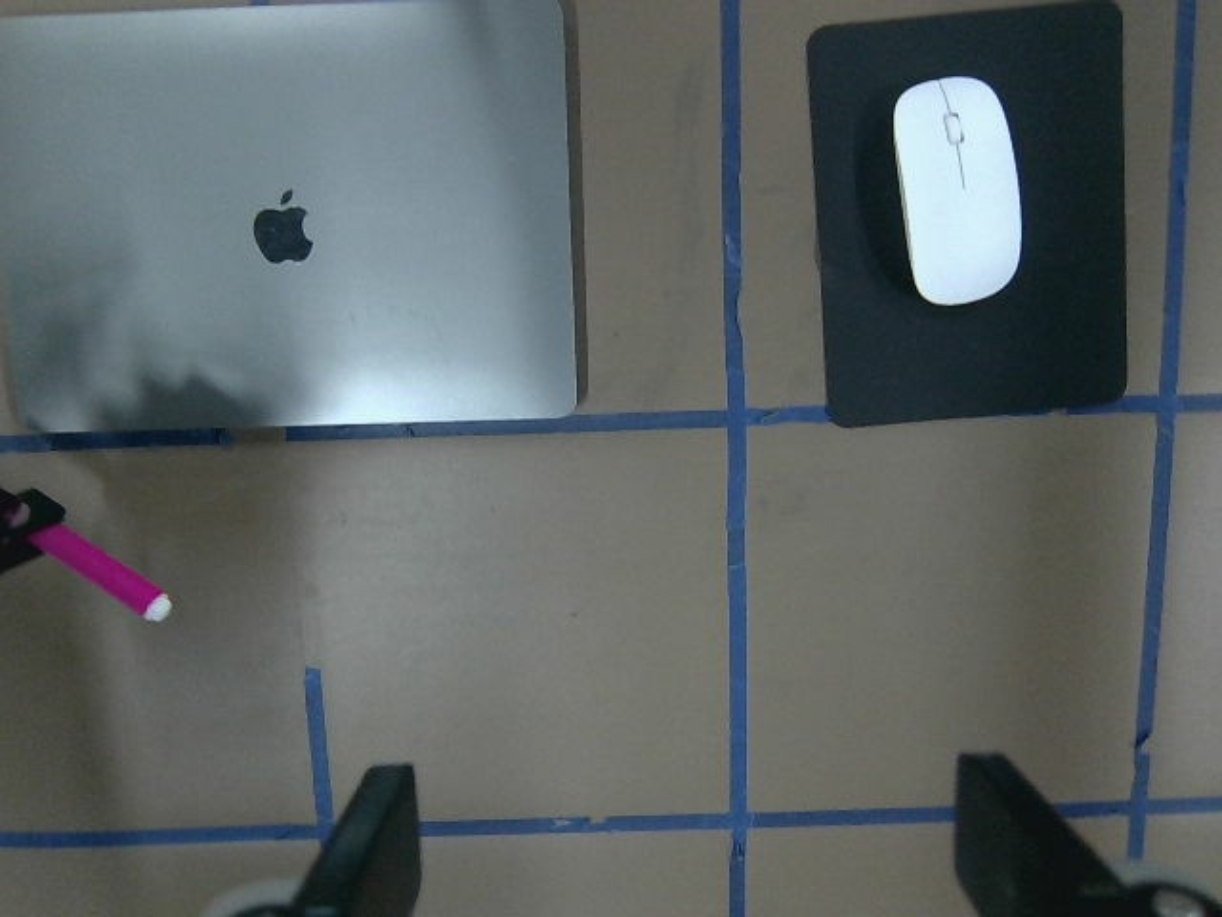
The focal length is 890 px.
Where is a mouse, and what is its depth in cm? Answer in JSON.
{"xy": [957, 167], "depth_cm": 44.7}
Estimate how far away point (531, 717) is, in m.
0.520
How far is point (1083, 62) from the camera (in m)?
0.462
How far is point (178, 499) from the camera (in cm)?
49.9
